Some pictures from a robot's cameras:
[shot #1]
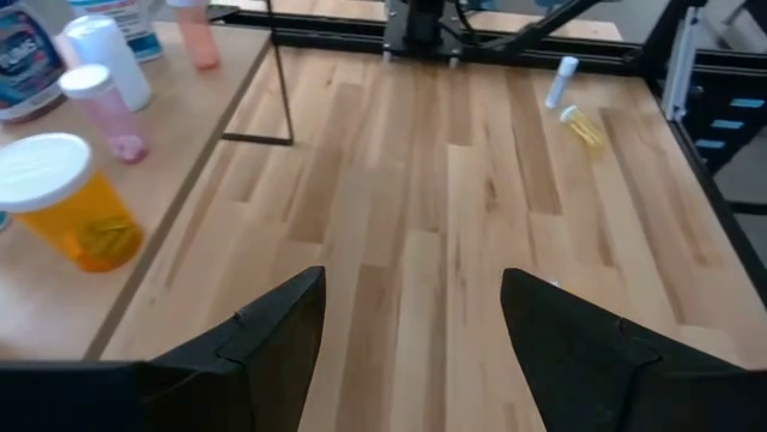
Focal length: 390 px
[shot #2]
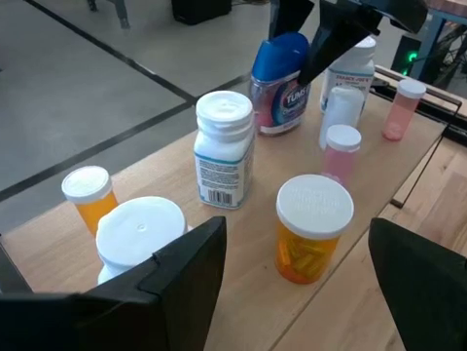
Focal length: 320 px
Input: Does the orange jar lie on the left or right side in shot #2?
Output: Right
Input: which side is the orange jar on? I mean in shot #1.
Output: Left
